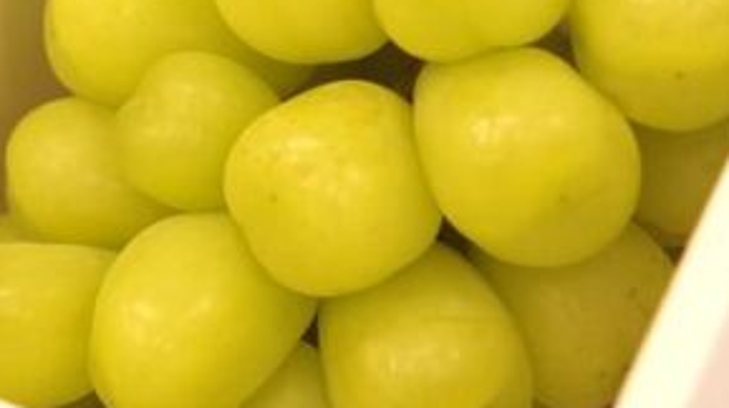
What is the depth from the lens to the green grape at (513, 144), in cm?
45.0
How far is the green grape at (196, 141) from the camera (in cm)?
48.8
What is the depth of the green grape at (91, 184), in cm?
50.3
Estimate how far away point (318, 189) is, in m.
0.425
